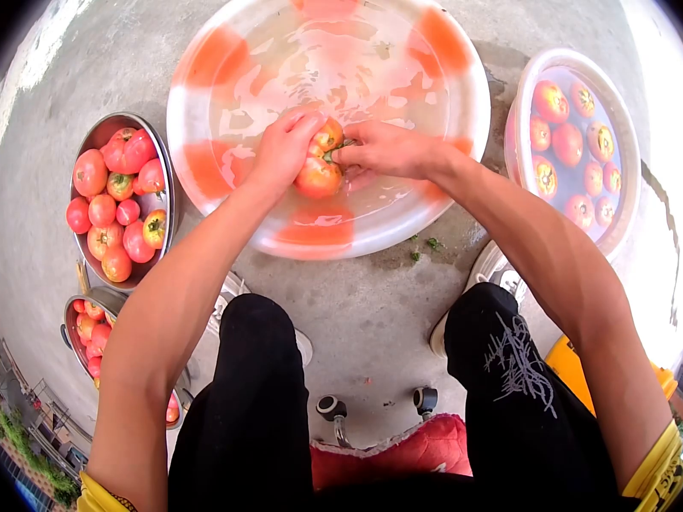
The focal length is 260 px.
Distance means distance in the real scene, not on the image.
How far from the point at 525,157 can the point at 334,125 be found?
242 millimetres

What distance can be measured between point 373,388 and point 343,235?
381 millimetres

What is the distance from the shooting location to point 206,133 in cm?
28.6

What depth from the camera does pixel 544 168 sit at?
28.4 centimetres

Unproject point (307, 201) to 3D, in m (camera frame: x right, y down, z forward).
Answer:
(-0.044, -0.070, 0.331)

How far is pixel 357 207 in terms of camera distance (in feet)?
1.09

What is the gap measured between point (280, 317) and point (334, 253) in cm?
11.6

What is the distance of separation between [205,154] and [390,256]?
1.033 feet

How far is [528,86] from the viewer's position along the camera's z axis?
0.22 m

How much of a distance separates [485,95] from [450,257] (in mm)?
271

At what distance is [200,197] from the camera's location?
27.2 cm

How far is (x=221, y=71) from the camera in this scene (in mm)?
266

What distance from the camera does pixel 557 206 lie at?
0.32m

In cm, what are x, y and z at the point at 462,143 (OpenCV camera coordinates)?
(14.2, -13.5, 26.8)

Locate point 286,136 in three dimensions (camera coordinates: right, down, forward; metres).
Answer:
(-0.059, -0.126, 0.253)

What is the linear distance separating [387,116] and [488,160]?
20.7 cm

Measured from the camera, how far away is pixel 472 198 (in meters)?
0.22

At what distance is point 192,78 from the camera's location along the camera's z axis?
23.4 centimetres
